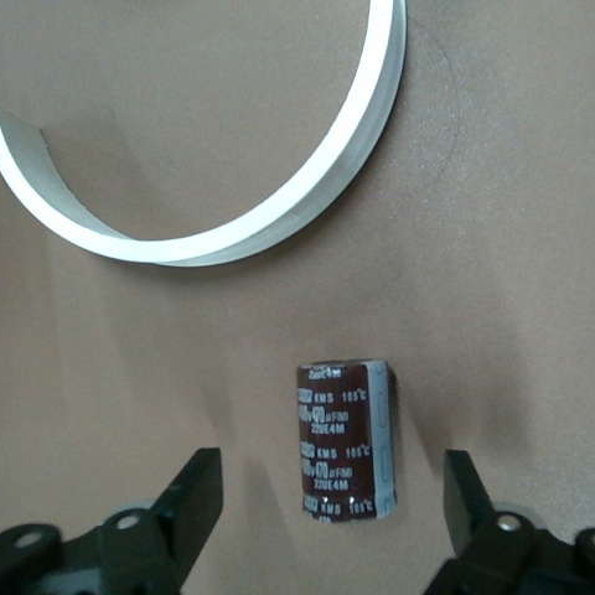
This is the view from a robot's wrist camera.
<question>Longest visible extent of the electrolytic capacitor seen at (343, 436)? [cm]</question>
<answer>4.6 cm.</answer>
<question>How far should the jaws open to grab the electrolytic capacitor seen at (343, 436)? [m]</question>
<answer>0.028 m.</answer>
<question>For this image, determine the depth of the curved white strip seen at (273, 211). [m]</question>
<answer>0.147 m.</answer>
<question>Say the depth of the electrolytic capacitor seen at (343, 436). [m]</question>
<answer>0.137 m.</answer>
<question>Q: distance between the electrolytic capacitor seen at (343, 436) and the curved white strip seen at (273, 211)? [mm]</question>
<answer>71 mm.</answer>
